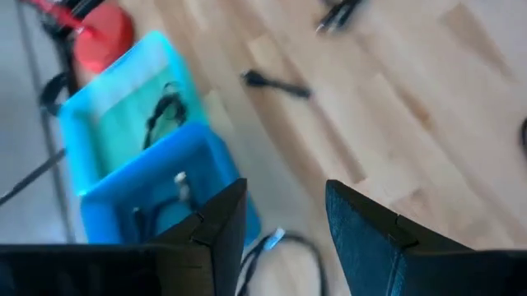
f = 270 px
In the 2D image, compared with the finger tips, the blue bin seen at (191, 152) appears higher.
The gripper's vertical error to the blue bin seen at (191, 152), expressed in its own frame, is 9.8 cm down.
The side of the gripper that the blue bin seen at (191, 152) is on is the left.
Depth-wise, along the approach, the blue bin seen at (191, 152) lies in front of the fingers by 31.7 cm.
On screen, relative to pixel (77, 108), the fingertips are lower.
